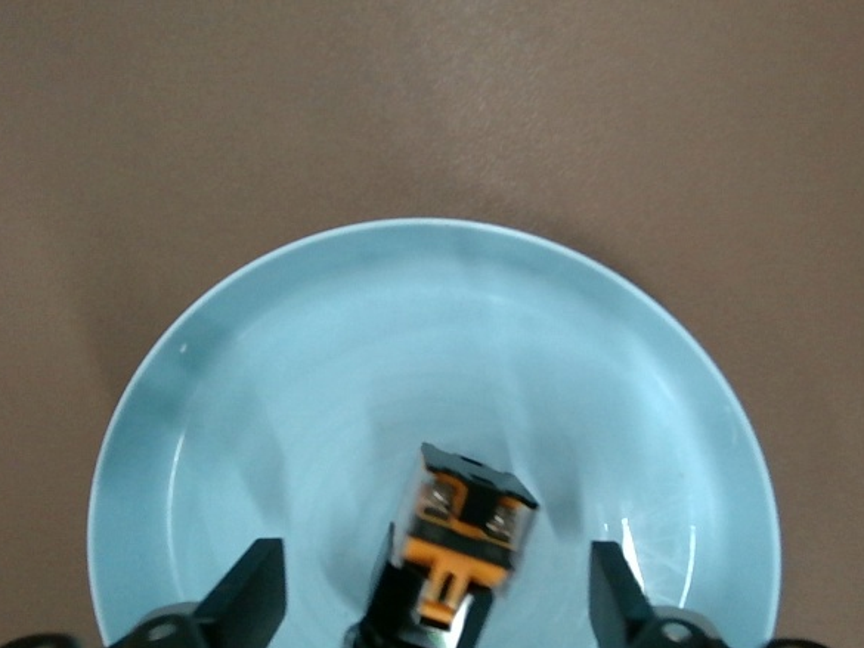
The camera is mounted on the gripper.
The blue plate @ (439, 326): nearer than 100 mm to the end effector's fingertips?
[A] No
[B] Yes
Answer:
[B]
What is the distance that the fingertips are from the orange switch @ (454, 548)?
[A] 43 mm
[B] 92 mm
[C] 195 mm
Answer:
[A]
